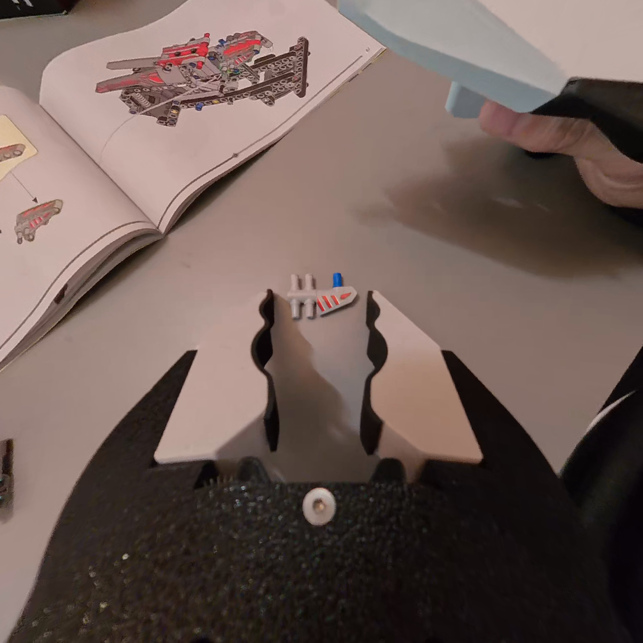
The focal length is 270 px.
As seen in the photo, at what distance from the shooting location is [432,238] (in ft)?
0.526

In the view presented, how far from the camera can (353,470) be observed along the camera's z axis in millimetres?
138

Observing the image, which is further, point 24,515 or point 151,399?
point 24,515

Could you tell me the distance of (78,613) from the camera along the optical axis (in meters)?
0.039

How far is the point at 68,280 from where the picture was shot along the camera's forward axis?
0.136m

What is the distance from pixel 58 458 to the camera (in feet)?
0.452

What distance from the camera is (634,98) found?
0.069 m

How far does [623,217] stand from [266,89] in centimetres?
23.5

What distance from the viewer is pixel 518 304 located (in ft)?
0.502

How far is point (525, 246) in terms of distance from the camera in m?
0.159

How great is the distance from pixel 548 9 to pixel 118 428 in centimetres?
14.6

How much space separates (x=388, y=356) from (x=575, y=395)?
12.7 centimetres

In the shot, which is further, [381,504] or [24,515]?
[24,515]

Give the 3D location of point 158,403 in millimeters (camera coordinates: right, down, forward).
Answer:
(-45, 23, 74)

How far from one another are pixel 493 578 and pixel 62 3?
0.358 meters

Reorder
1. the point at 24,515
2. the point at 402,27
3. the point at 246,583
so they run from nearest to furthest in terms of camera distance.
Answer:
the point at 246,583, the point at 402,27, the point at 24,515

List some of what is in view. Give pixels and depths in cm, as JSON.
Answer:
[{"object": "small lego assembly", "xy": [322, 297], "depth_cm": 14.7}, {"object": "open instruction booklet", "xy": [139, 139], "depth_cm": 15.9}]

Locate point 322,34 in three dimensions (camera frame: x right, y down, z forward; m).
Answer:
(0.001, -0.198, 0.186)
